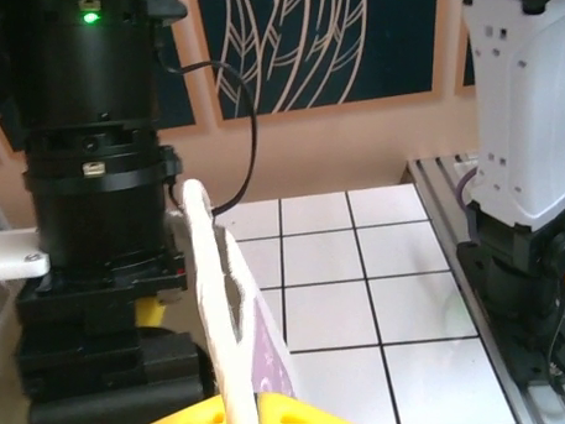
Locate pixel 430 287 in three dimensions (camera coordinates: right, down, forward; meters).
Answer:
(0.170, 0.087, 0.571)

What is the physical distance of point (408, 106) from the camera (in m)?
0.745

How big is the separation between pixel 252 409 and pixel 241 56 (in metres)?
0.677

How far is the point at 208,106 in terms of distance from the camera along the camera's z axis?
739 mm

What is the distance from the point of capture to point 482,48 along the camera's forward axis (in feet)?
1.150

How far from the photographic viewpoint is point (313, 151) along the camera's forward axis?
0.784 metres

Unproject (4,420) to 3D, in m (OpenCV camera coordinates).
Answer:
(-0.137, 0.103, 0.224)

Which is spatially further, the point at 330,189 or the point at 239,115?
the point at 330,189

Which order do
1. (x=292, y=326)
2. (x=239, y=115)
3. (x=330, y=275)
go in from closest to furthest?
1. (x=292, y=326)
2. (x=330, y=275)
3. (x=239, y=115)

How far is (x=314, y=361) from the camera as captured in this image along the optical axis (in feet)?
1.657

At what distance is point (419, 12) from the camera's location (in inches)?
26.39

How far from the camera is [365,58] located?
0.704 metres

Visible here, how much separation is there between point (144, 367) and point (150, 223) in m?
0.059

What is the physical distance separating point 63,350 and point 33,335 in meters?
0.015

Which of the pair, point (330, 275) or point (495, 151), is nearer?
point (495, 151)

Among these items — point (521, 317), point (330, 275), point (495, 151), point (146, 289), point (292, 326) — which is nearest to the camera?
point (146, 289)

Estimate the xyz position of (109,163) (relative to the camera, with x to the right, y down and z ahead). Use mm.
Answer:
(-67, -19, 187)

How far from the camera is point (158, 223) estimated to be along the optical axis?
8.18 inches

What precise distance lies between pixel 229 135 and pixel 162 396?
61.7 centimetres

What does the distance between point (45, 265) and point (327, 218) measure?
53.7 centimetres

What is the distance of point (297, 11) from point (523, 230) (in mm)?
414

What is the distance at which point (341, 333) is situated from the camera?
1.740 ft

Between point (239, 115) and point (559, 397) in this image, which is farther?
point (239, 115)
